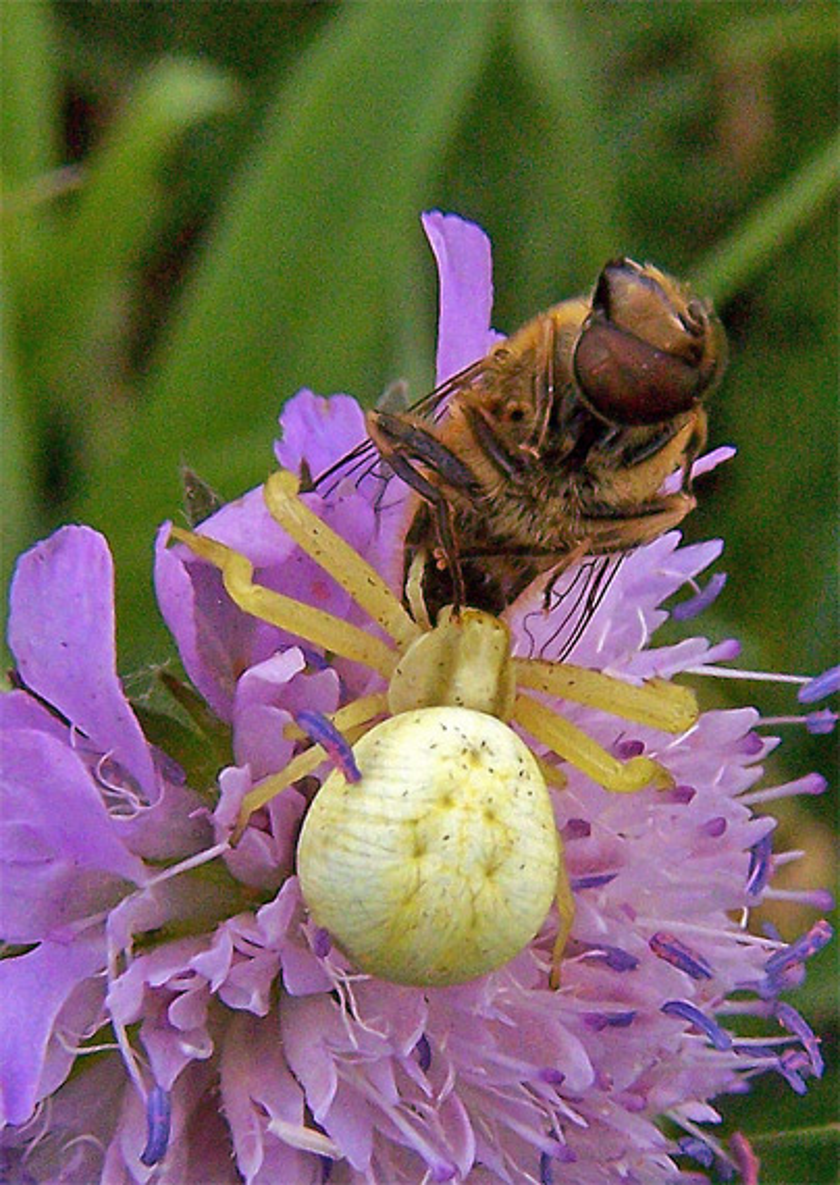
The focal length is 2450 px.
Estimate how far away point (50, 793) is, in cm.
6.1
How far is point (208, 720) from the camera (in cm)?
6.6
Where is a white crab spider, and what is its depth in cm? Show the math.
Position in the image: (435, 772)
Edge pixels: (285, 472), (556, 984)
Size in pixels = √((556 − 285)² + (984 − 472)²) = 579 px
True size ≈ 1.4 cm
Distance = focal length × true size / size in pixels = 2450 × 1.4 / 579 = 5.9 cm
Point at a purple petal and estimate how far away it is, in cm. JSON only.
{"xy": [75, 643], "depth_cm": 6.1}
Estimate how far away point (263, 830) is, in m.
0.07
